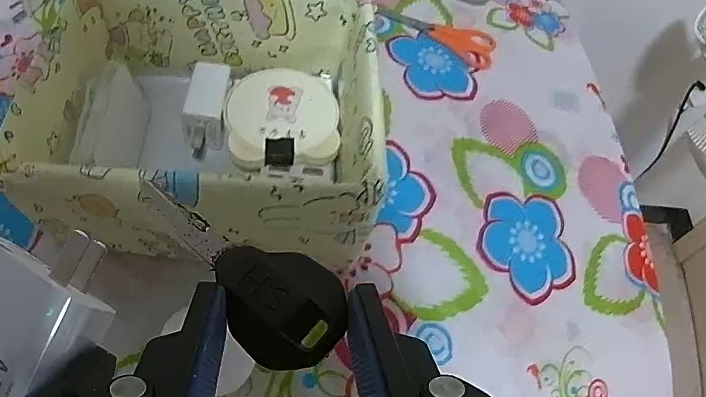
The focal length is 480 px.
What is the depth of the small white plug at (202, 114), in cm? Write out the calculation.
Actual size ≈ 6.4 cm
Edges: (196, 157), (211, 63)
Size in pixels = √((211 − 196)² + (157 − 63)²) = 95 px
Distance = focal length × actual size ÷ size in pixels = 480 × 6.4 ÷ 95 = 32.3 cm
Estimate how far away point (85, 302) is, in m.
0.113
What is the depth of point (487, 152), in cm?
33.9
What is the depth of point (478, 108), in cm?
36.2
